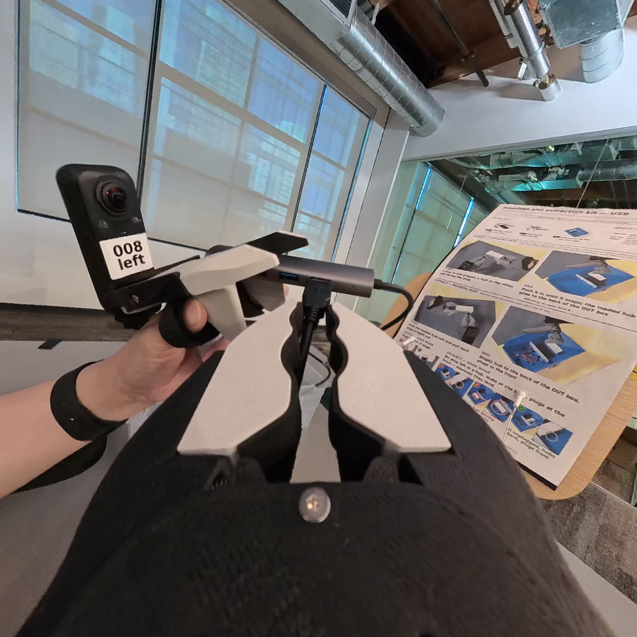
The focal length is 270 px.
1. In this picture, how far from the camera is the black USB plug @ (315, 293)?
15.1 centimeters
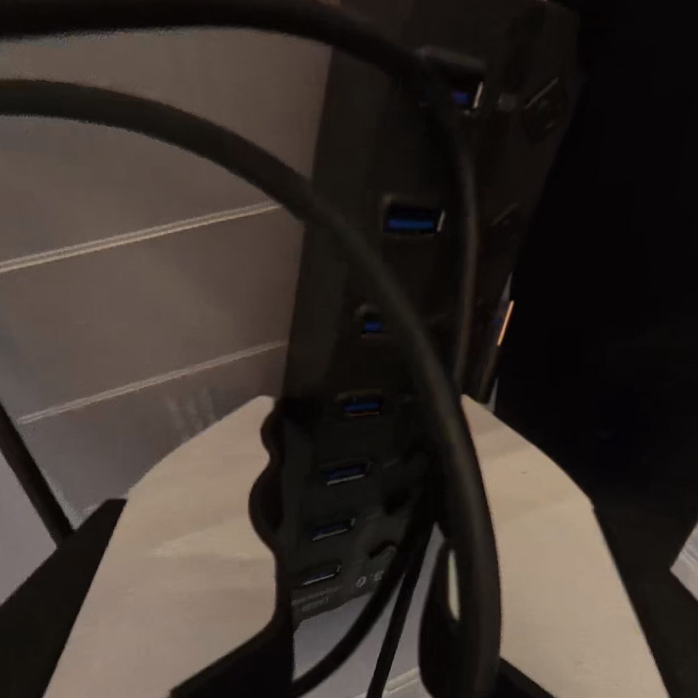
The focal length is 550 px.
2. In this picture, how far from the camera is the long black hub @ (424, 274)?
11.6 centimeters
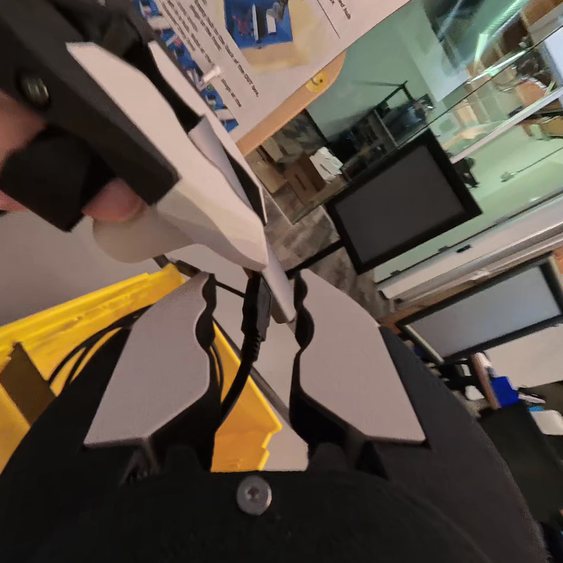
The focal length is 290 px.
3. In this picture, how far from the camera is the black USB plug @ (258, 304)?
13.1 centimeters
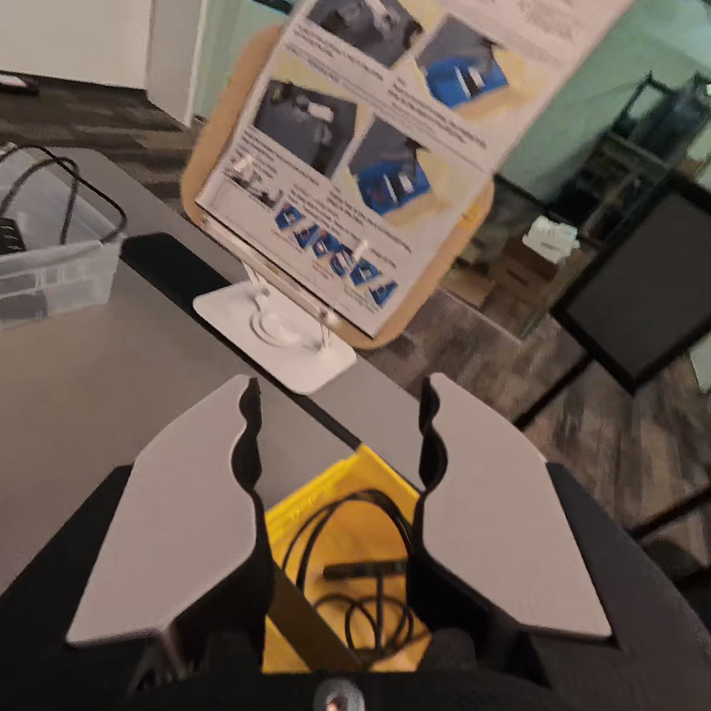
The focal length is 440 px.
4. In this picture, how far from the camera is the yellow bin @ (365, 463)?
42.6 centimeters
